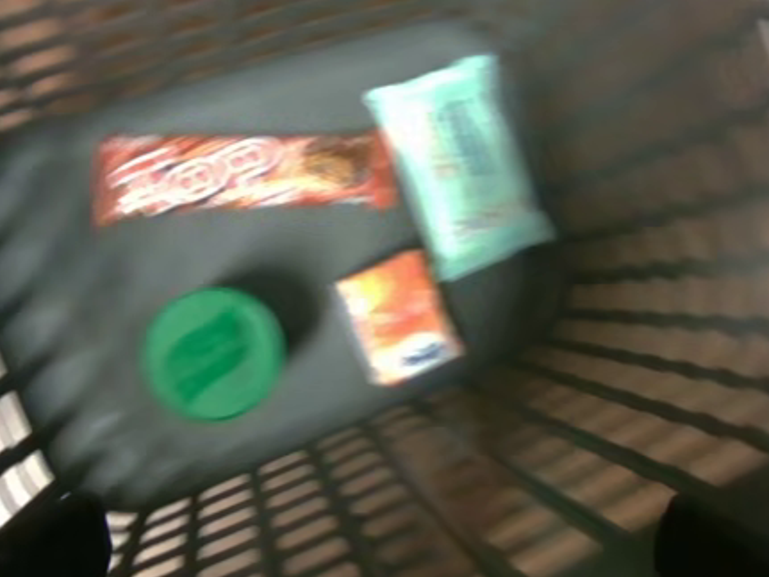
1. Which is nearest the camera out of the basket and the snack packet seen at <484, 222>?
the basket
2. Could you tell me how long the snack packet seen at <484, 222> is in the real world? I need it in cm.
I'd say 13.2 centimetres.
